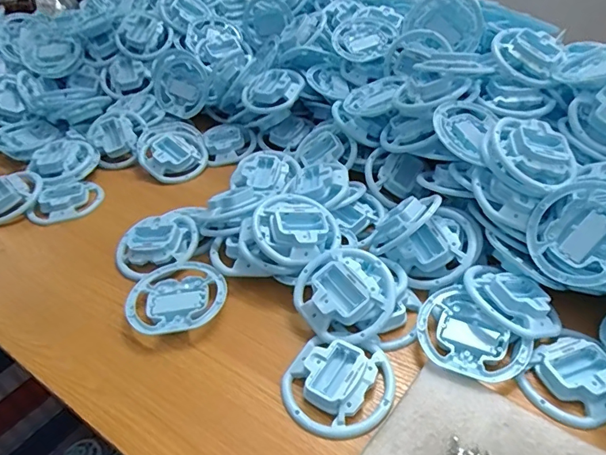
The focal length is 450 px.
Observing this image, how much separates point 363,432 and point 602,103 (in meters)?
0.444

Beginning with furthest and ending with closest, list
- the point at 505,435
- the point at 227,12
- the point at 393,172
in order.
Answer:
1. the point at 227,12
2. the point at 393,172
3. the point at 505,435

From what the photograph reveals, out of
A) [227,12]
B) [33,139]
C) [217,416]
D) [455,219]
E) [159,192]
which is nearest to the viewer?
[217,416]

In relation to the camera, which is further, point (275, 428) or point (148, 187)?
point (148, 187)

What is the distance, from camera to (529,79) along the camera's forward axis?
0.555 meters

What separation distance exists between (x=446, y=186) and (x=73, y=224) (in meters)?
0.511

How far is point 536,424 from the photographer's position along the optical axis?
0.376 metres

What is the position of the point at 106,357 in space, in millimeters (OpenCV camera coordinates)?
(-199, 132, 468)

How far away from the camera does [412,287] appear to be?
0.501 metres

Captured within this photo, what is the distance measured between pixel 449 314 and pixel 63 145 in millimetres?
644

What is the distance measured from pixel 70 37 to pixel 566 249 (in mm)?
926

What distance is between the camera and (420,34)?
2.170 feet

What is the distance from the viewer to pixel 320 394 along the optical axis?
1.326 feet

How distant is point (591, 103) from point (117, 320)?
59.2 centimetres

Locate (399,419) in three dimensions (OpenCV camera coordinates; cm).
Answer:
(8.4, 16.6, 38.9)

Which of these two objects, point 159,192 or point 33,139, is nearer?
point 159,192

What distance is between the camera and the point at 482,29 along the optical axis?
24.71 inches

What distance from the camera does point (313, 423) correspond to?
39.7 centimetres

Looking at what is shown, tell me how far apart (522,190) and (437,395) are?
23.4cm

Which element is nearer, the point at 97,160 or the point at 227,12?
the point at 97,160

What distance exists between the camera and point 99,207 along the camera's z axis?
2.223ft

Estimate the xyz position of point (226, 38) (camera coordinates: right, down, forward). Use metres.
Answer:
(-0.139, -0.344, 0.834)

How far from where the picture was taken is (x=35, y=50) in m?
0.878
